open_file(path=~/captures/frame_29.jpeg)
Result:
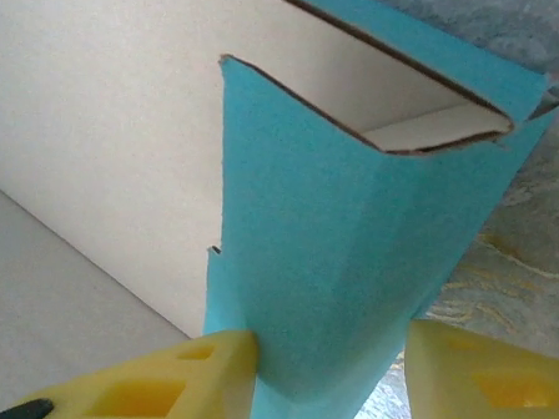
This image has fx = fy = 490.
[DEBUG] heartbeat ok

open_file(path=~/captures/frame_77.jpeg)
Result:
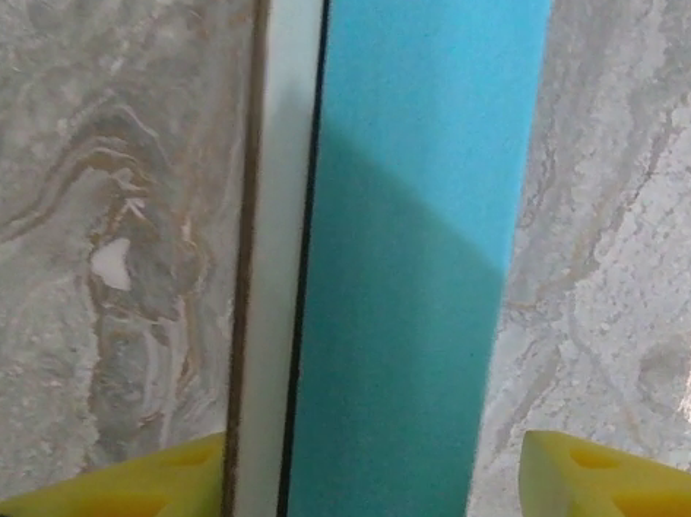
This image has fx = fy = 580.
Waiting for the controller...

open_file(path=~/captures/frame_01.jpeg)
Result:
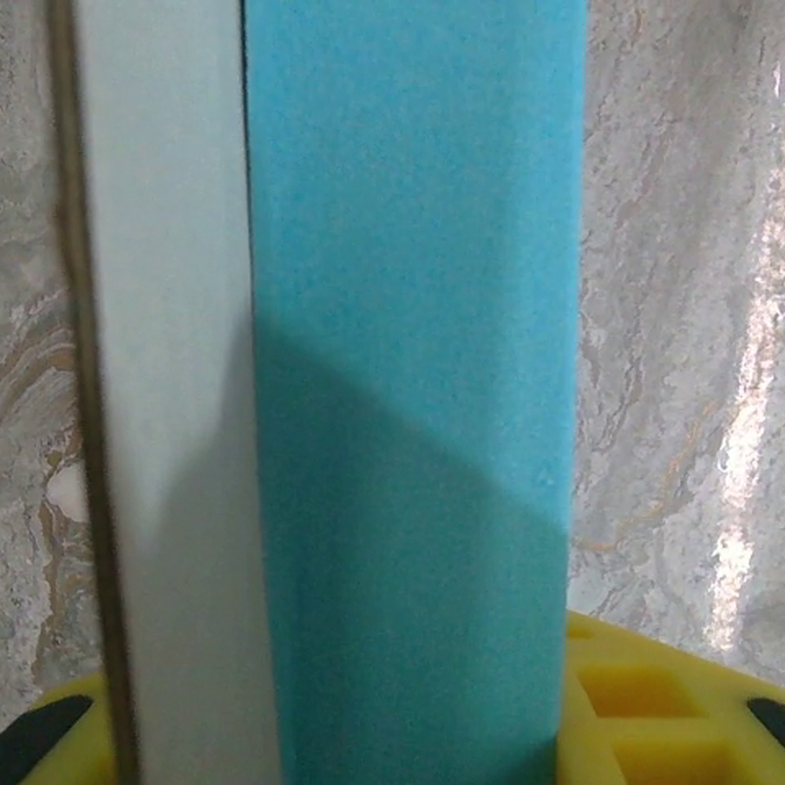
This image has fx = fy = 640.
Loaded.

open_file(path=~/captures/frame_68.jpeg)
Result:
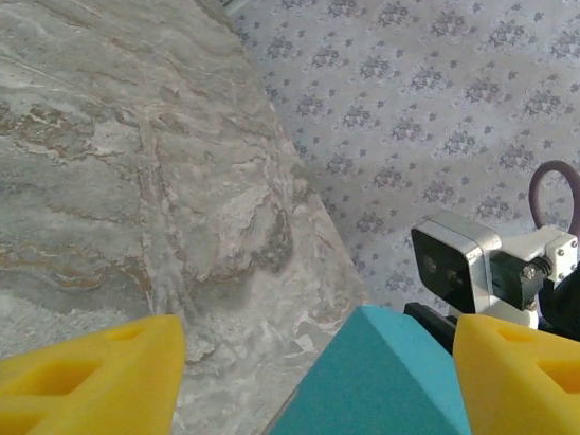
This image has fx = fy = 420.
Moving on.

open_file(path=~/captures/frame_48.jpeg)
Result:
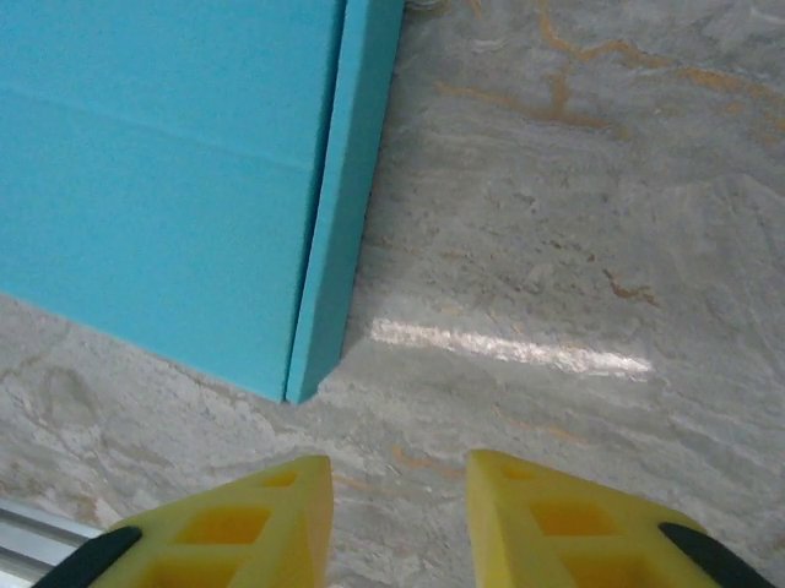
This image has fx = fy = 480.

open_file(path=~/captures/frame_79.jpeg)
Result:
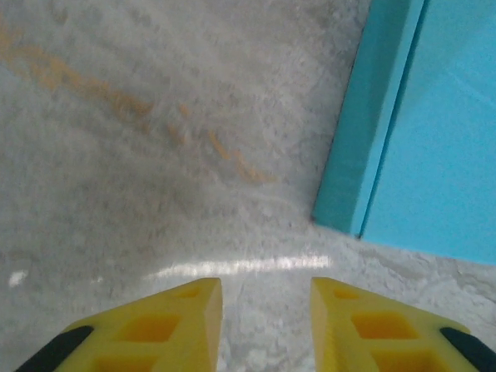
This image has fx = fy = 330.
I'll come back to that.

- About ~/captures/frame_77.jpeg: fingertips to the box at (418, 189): right by 0 cm; up by 5 cm; forward by 0 cm
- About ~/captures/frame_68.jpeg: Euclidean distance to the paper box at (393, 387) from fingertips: 8 cm
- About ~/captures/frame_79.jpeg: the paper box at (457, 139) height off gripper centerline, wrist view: up by 3 cm
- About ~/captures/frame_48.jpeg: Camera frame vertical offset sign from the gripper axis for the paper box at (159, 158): up
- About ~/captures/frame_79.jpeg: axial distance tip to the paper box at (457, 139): 5 cm
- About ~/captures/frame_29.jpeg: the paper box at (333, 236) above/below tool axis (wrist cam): up by 4 cm
